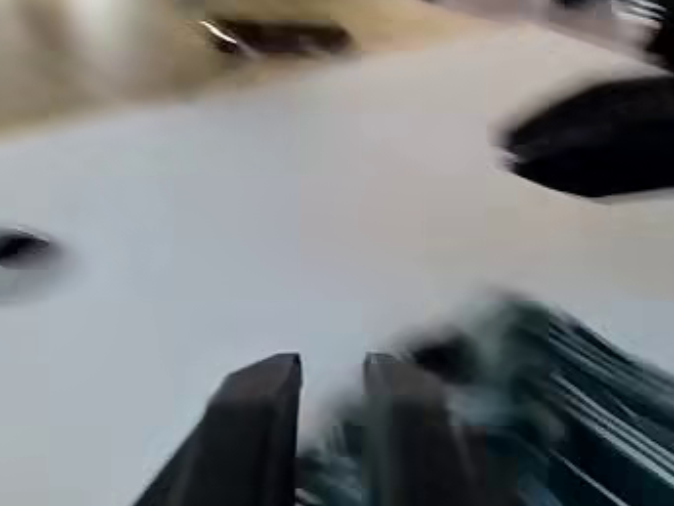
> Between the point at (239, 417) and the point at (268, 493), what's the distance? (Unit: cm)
Approx. 1.2 centimeters.
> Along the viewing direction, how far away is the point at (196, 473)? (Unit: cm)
Approx. 6.4 centimeters.
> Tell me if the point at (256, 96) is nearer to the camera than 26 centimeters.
No.
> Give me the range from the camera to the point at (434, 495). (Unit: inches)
Approx. 2.4 inches.
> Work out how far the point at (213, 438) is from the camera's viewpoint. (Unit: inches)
Approx. 2.7 inches.
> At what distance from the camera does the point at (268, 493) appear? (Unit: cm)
Approx. 6.2 centimeters.
